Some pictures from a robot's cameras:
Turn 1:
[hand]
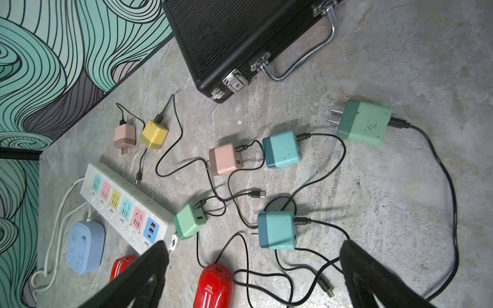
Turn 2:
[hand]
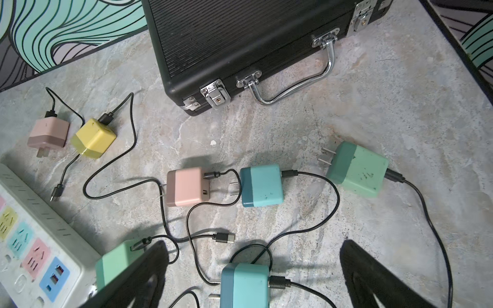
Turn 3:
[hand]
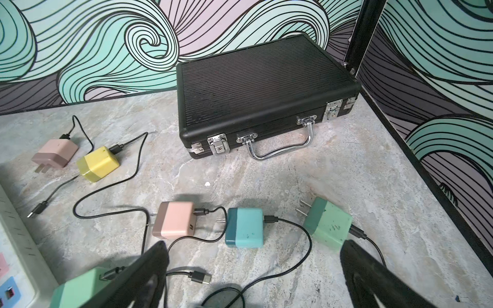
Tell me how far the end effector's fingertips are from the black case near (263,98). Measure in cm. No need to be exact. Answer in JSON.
{"value_cm": 23}
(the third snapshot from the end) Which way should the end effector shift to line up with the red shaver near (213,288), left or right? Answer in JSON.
{"value": "left"}
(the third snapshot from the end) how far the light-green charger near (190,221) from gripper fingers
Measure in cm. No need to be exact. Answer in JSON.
{"value_cm": 21}
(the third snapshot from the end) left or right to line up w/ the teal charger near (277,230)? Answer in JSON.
{"value": "right"}
